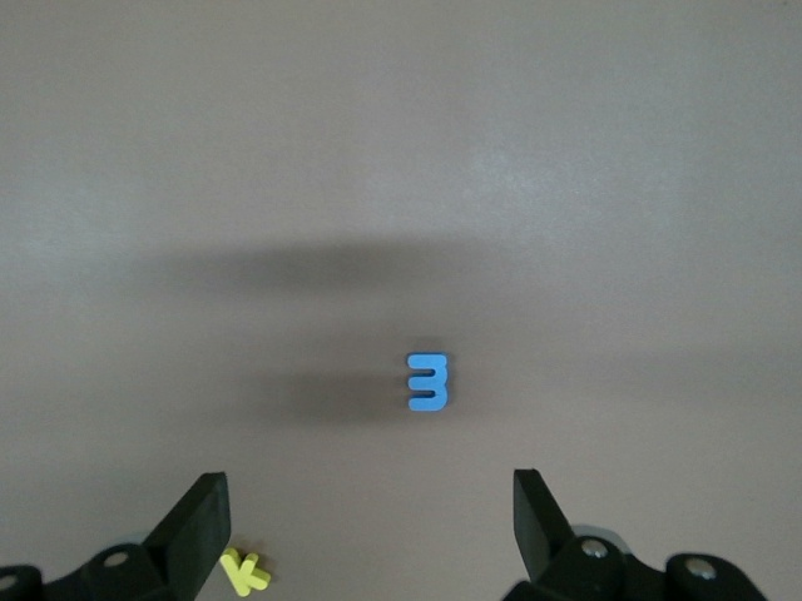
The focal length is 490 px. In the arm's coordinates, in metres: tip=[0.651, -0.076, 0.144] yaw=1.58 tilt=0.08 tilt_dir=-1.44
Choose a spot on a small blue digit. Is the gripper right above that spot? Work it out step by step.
Small blue digit: at (432, 362)
Where the gripper would land: (401, 367)
Offset right in the picture ~ 0.020 m
Offset up in the picture ~ 0.005 m
Picture right, in the arm's axes = (cos(yaw), sin(yaw)) = (cos(1.58), sin(1.58)) = (-0.009, 1.000)
Picture up, in the arm's axes = (-sin(yaw), cos(yaw)) = (-1.000, -0.009)
Move = offset right * picture right + offset up * picture up = 0.020 * (-0.009, 1.000) + 0.005 * (-1.000, -0.009) = (-0.005, 0.020) m
New position = tip + move = (0.651, -0.076) + (-0.005, 0.020) = (0.646, -0.056) m
Distance to move = sqrt((-0.005)**2 + 0.020**2) = 0.021 m
Lined up (within 0.02 m)? 0.021 >= 0.02, so no
